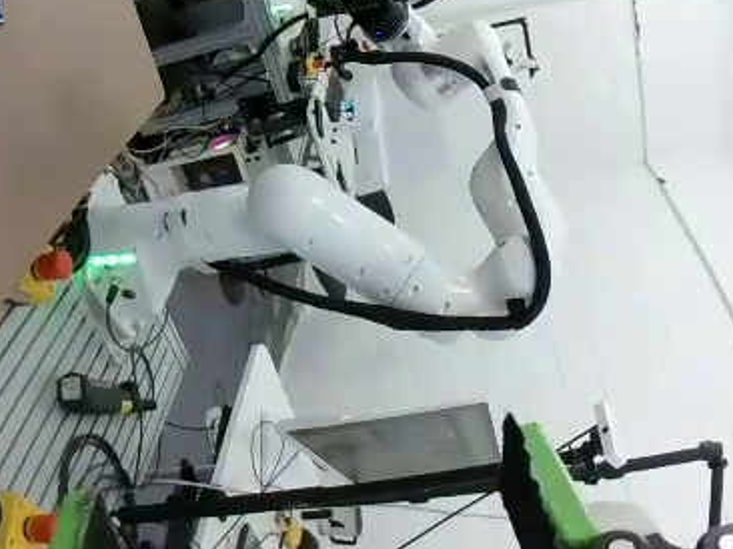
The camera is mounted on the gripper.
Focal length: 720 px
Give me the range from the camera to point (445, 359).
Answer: About 3.50 meters.
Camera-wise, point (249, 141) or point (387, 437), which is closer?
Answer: Point (387, 437).
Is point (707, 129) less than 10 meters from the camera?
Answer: Yep.
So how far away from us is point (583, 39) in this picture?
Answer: About 4.13 meters.
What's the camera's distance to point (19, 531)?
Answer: About 0.72 meters.
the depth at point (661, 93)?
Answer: About 4.21 meters.
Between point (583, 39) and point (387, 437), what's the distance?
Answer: About 3.59 meters.
